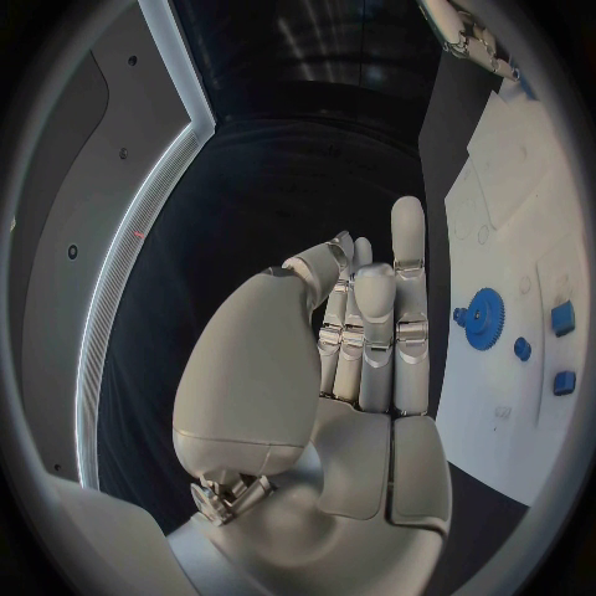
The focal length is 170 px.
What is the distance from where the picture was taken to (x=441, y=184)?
282 millimetres

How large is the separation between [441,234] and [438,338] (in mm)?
183

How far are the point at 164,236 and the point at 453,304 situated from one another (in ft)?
4.502

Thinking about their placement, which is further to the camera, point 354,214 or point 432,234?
point 354,214

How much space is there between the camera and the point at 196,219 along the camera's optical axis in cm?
83.1

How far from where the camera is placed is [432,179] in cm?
32.6

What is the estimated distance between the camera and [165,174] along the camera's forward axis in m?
0.954

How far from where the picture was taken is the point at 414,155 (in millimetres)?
693

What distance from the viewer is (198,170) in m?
0.991

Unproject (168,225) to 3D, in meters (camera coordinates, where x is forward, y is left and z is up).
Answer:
(0.893, 0.900, 0.401)

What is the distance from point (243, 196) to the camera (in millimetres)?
789

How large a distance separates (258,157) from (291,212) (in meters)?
0.464

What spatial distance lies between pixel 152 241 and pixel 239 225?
78.5 cm

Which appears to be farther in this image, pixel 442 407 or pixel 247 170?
pixel 247 170

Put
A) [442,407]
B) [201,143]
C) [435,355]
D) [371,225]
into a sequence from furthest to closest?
1. [201,143]
2. [371,225]
3. [435,355]
4. [442,407]

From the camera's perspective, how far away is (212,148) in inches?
40.89

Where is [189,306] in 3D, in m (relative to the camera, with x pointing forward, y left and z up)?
(0.692, 0.524, -0.025)

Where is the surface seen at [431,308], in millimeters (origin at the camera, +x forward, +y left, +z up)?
(294, -274, -16)

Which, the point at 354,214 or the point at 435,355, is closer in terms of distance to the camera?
the point at 435,355

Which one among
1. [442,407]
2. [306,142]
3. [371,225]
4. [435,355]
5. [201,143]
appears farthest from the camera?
[201,143]

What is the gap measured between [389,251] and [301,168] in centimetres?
54.7

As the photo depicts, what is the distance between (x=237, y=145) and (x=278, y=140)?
1.064ft

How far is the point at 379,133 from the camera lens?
2.527 ft
